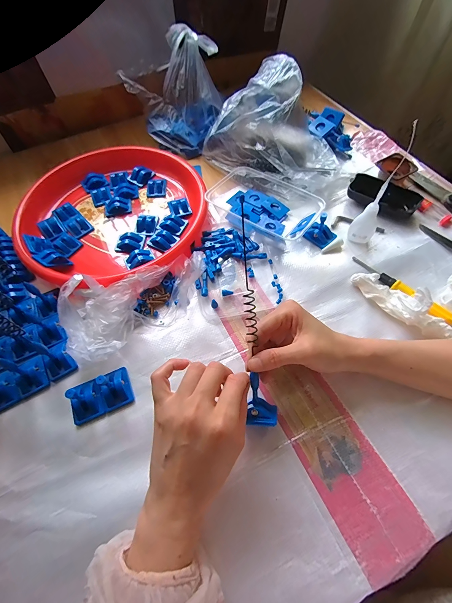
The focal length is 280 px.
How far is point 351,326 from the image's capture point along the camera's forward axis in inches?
14.22

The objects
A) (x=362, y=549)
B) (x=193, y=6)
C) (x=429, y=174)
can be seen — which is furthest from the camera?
(x=193, y=6)

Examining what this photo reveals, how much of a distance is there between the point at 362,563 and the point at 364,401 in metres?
0.142

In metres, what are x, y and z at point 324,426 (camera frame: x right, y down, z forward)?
(0.108, 0.137, 0.301)

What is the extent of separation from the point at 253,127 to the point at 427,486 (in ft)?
1.740

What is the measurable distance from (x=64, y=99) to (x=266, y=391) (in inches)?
27.76

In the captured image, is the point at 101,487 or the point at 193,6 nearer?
the point at 101,487

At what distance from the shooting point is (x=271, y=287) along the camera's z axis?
0.391 m

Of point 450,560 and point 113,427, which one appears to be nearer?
point 113,427

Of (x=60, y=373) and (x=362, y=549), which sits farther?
(x=60, y=373)

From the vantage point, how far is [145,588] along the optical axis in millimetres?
191

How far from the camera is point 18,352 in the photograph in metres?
0.355

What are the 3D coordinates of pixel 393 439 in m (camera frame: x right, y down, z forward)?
(0.180, 0.148, 0.296)

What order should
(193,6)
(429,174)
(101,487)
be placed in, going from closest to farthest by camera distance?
(101,487) → (429,174) → (193,6)

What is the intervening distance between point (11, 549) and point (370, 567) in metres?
0.332

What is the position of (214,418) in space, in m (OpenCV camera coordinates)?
(-0.010, 0.094, 0.221)

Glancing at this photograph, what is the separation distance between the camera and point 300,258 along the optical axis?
42.0cm

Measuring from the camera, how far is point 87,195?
1.654 ft

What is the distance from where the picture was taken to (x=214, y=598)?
8.31 inches

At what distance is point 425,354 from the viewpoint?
0.288 meters

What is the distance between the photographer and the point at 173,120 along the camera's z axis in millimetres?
533

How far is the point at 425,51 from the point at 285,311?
104.9cm

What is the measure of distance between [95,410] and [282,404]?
214mm
